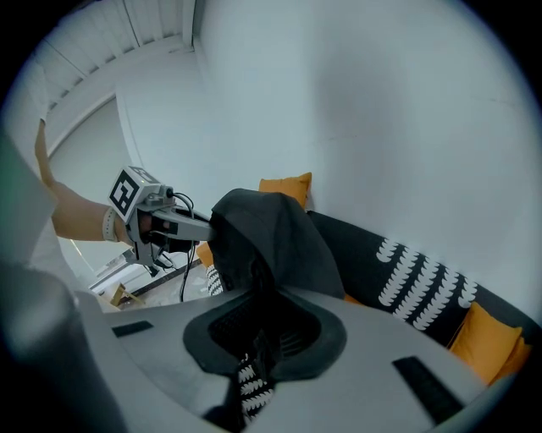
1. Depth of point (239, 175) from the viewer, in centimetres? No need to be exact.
127 centimetres.
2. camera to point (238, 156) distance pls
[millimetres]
1069 millimetres.
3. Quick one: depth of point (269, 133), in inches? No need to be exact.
23 inches.
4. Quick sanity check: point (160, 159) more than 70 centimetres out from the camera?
Yes.
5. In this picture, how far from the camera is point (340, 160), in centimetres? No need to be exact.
36 centimetres.
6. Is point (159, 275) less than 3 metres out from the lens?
Yes.
